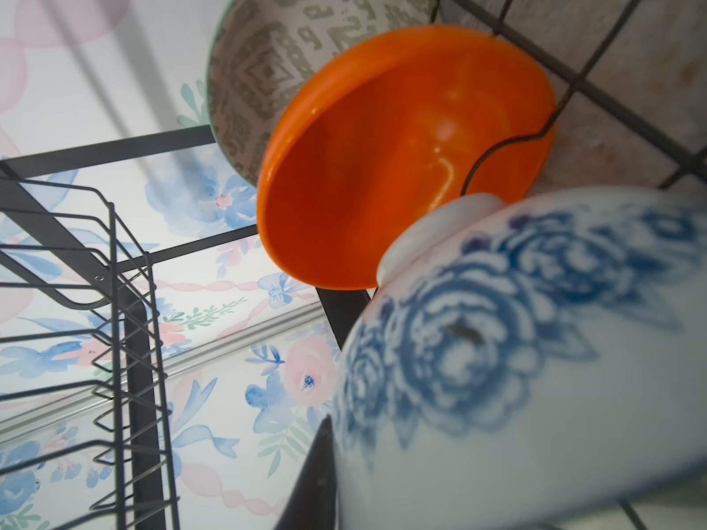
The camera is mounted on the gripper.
Question: Where's the pale green geometric bowl @ (271, 59) relative to the claw, left or right?
Answer: Left.

Question: How far in front of the end effector tip, along its axis, is the plain orange bowl @ (386, 160) (cm)?
Answer: Roughly 7.7 cm.

Question: What's the z-distance of the pale green geometric bowl @ (271, 59) from the camera (cm)?
Answer: Roughly 16.8 cm.

Question: What's the planar correction from the current tool axis to the plain orange bowl @ (386, 160) (cm)?
Answer: Right 1.8 cm and up 6.7 cm.

